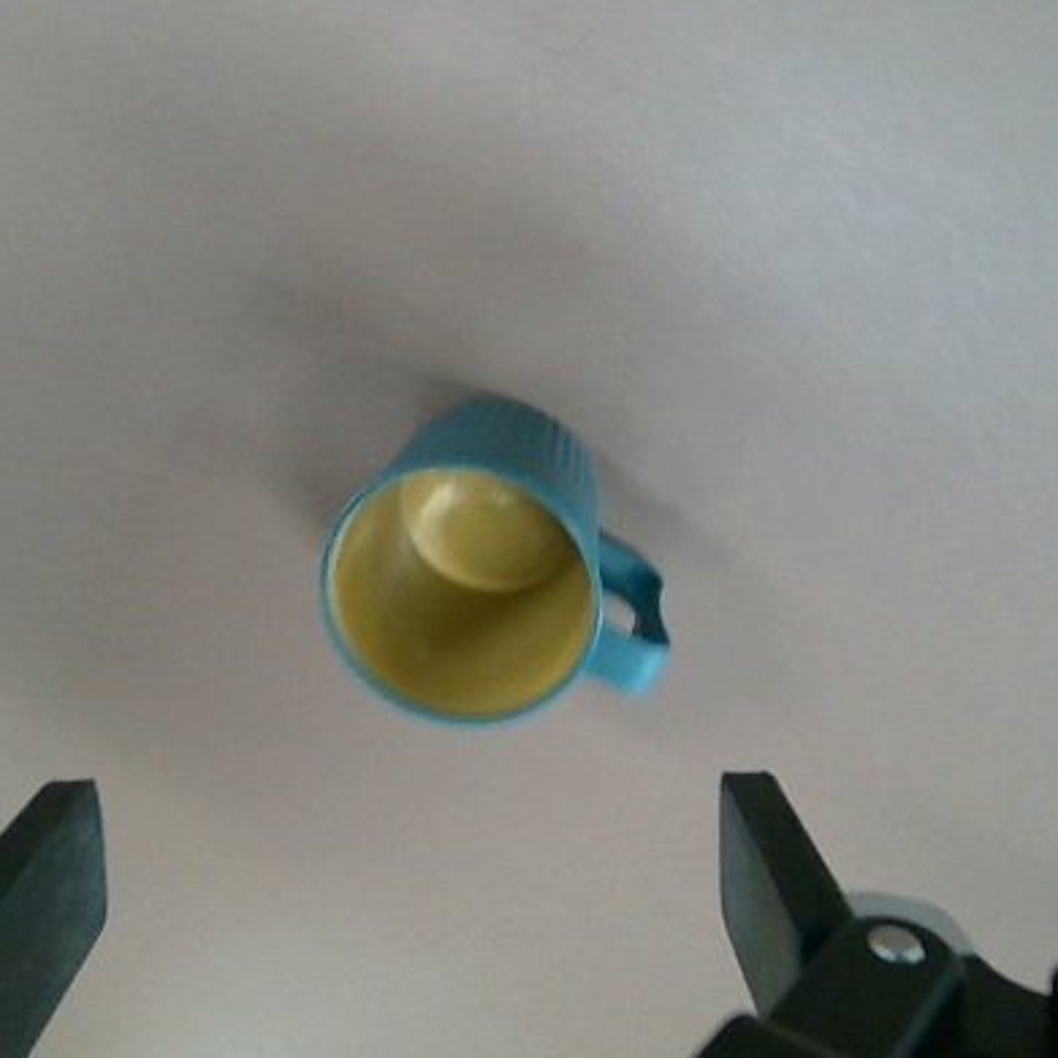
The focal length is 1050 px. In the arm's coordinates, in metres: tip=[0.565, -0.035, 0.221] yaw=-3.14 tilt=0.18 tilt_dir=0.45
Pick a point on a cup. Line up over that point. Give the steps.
Cup: pixel (462, 600)
Spot straight below the gripper: (545, 456)
Error right in the picture ≈ -0.027 m
Error up in the picture ≈ -0.047 m
Picture right, in the arm's axes = (cos(yaw), sin(yaw)) = (cos(-3.14), sin(-3.14)) = (-1.000, -0.002)
Picture up, in the arm's axes = (-sin(yaw), cos(yaw)) = (0.002, -1.000)
Move = error right × picture right + error up × picture up = -0.027 × (-1.000, -0.002) + (-0.047) × (0.002, -1.000) = (0.027, 0.047) m
Goal = tip + move = (0.565, -0.035) + (0.027, 0.047) = (0.592, 0.012) m
Length of the move = √(0.027² + 0.047²) = 0.054 m
Lined up already (within 0.02 m)? 0.054 ≥ 0.02, so no
